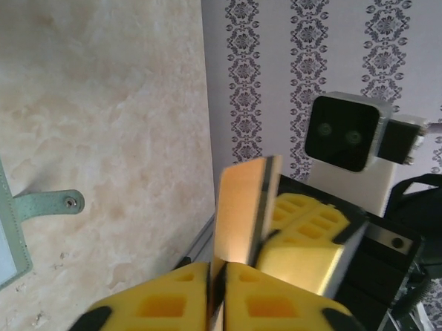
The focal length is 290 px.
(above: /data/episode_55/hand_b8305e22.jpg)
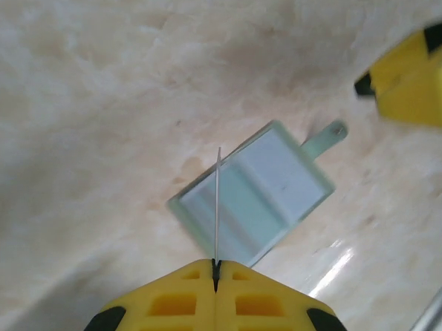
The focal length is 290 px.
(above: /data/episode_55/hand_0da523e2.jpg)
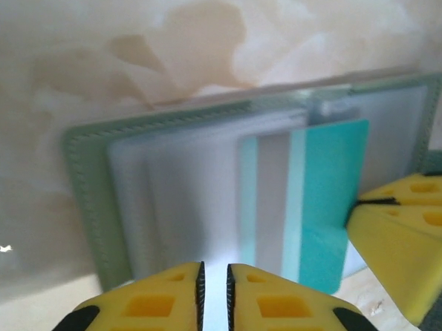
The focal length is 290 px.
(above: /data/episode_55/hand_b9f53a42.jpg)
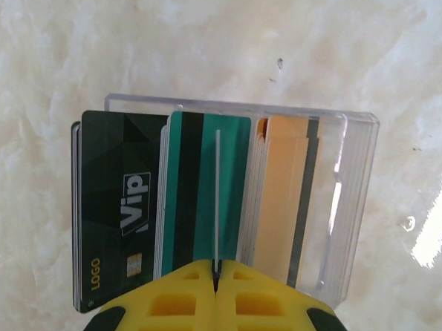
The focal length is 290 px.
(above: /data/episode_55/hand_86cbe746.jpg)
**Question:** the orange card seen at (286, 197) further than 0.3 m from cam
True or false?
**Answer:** false

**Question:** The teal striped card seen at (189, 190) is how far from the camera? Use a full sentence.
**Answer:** Measured from the camera, the teal striped card seen at (189, 190) is 0.125 m away.

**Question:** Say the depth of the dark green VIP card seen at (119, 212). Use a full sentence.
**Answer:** Looking through the camera, the dark green VIP card seen at (119, 212) is about 0.132 m away.

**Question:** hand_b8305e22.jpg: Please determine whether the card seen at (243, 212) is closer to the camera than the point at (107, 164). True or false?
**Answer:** true

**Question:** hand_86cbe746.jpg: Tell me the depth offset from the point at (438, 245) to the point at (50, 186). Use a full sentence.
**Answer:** With the point at (438, 245) set to zero depth, the point at (50, 186) sits at 0.085 m.

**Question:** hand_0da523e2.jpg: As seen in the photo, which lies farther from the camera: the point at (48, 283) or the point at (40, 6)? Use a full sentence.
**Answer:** As for the point at (48, 283) and the point at (40, 6), the farther away is the point at (40, 6).

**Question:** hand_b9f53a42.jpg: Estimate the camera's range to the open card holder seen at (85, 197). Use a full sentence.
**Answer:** The distance between the lens and the open card holder seen at (85, 197) is 0.084 m.

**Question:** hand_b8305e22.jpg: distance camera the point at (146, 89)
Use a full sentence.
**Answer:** The camera is separated from the point at (146, 89) by 0.405 m.

